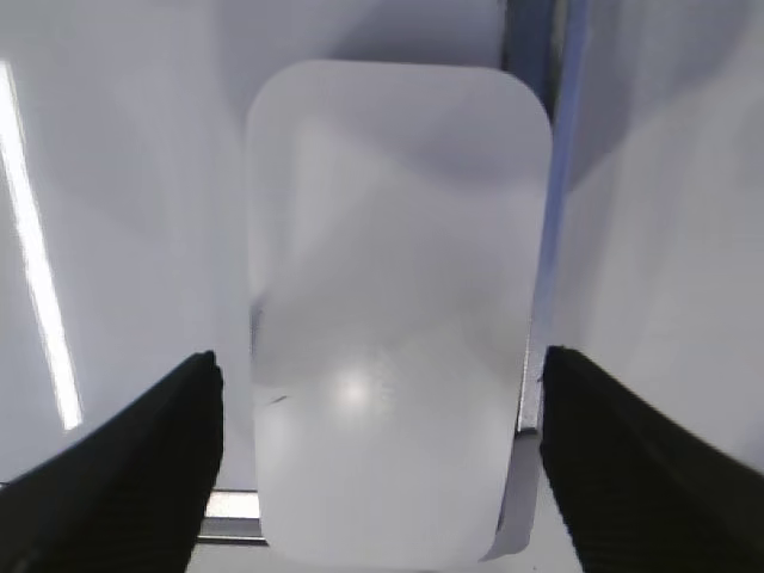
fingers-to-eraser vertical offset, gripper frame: Up: 1.1 centimetres
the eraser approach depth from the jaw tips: 1.2 centimetres
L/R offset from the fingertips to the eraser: Right: 0.3 centimetres
